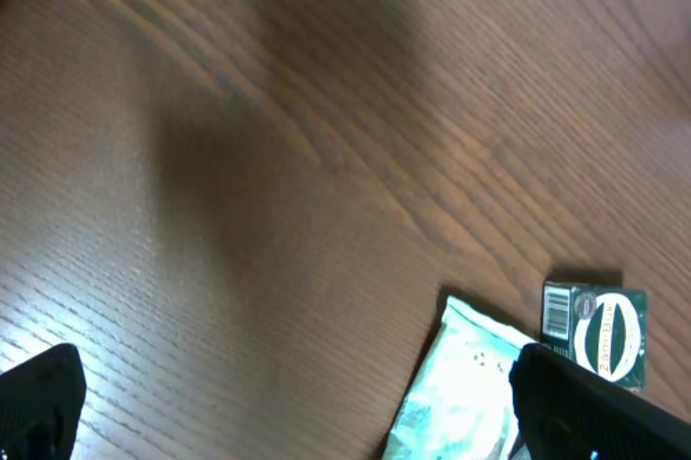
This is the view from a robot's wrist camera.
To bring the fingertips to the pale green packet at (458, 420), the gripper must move 0.089 meters to the right, 0.134 meters down and 0.096 meters forward.
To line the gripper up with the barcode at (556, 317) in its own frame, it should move 0.165 meters to the right and 0.110 meters down.
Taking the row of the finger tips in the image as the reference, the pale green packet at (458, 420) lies below it.
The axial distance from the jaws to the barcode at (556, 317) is 0.152 meters.
